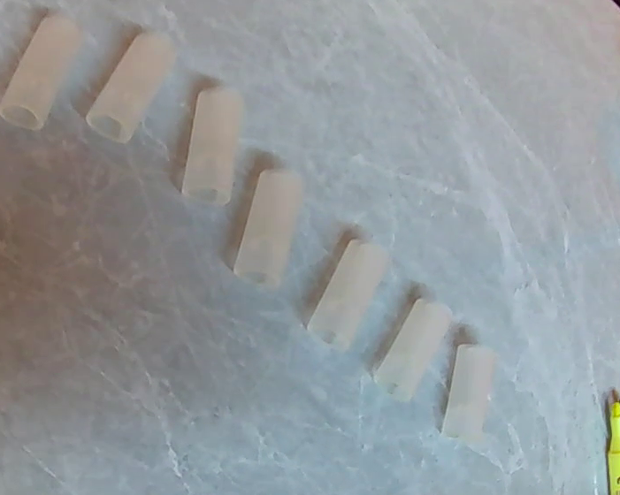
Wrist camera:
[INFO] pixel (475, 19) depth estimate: 290 mm.
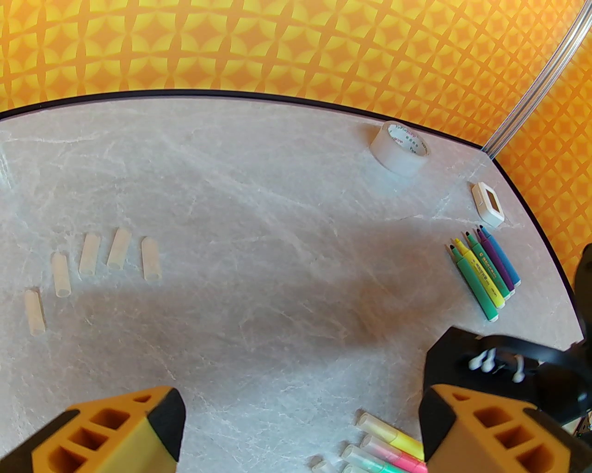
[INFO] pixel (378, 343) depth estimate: 279 mm.
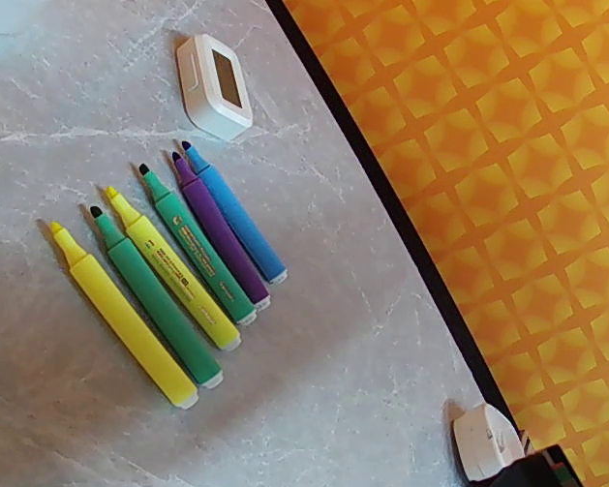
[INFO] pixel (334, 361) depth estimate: 501 mm.
